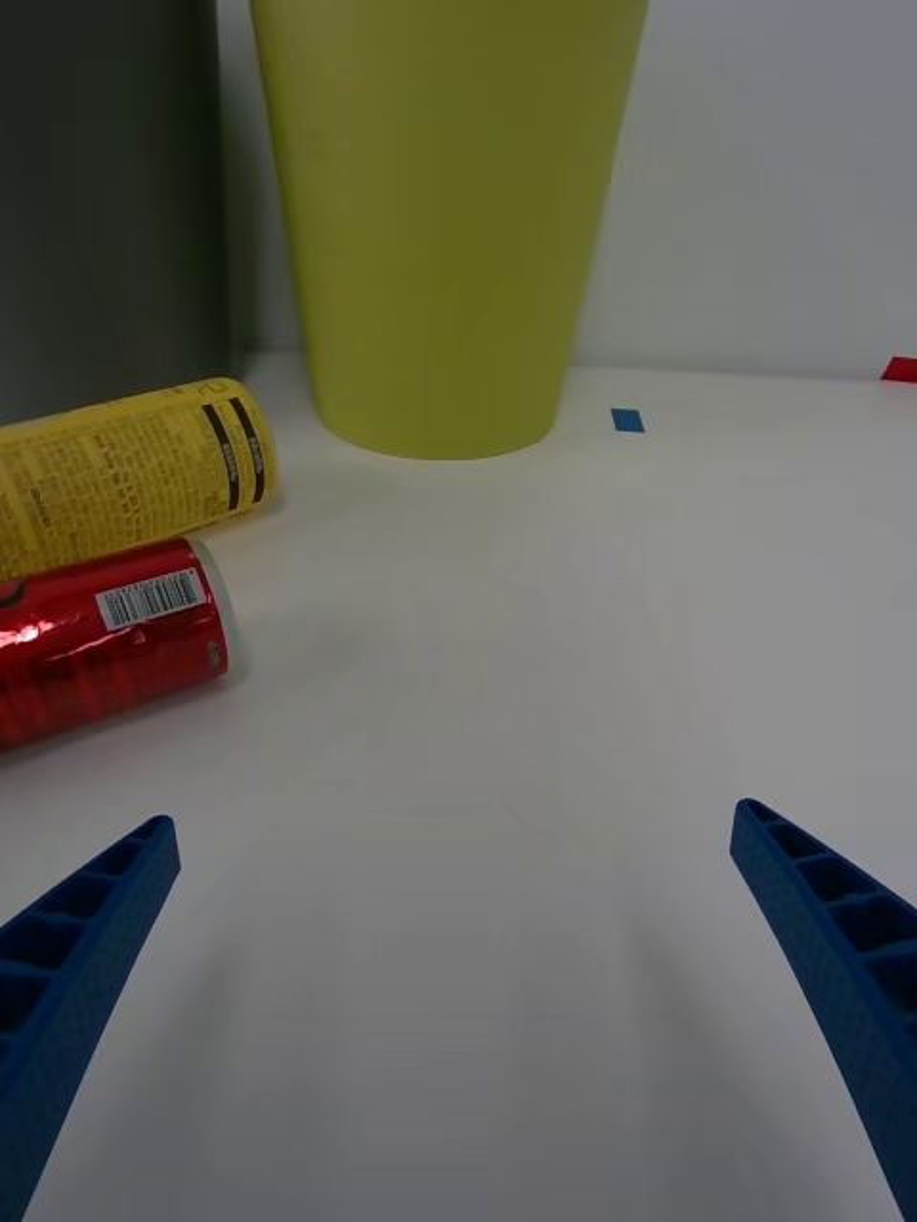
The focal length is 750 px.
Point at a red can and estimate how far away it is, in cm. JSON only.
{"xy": [128, 631], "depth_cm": 23.9}
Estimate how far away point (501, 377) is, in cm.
40.8
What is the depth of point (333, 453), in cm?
43.6
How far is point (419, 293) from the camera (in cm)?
37.1
